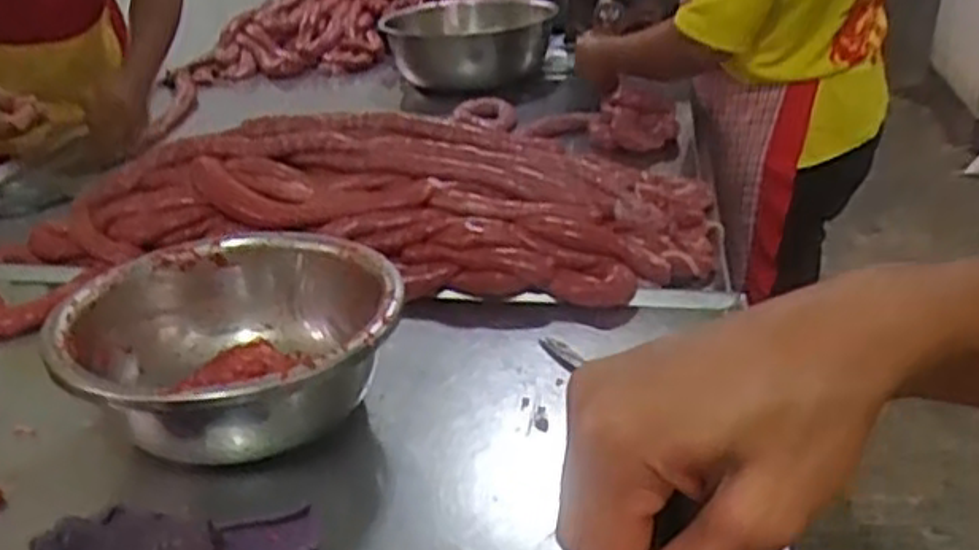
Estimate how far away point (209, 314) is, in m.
0.769
